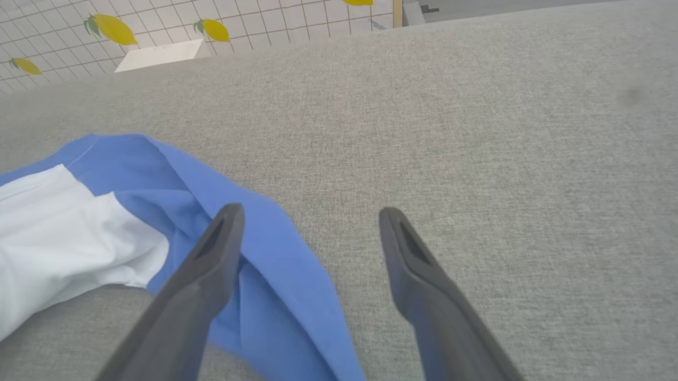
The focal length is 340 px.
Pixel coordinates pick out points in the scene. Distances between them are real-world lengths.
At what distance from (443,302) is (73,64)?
1.101m

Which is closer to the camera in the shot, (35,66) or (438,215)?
(438,215)

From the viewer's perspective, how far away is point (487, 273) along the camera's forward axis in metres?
0.152

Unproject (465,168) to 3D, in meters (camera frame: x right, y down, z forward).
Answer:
(0.066, -0.011, 0.186)

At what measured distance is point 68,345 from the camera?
0.492 feet

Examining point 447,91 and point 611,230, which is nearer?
point 611,230

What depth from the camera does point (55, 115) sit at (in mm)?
283

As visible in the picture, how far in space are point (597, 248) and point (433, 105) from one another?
0.113 metres

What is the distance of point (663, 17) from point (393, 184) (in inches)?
9.93

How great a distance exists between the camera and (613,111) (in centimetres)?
20.2

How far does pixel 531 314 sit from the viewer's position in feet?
0.463

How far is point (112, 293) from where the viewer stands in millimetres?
164

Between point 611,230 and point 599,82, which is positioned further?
point 599,82

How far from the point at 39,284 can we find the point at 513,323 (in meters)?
0.211

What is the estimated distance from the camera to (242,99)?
0.828ft

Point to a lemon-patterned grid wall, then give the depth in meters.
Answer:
(133, 5), 0.702 meters

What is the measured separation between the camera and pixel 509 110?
21.0 cm

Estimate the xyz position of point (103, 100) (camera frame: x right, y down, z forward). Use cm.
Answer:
(-21.4, -8.2, 28.5)
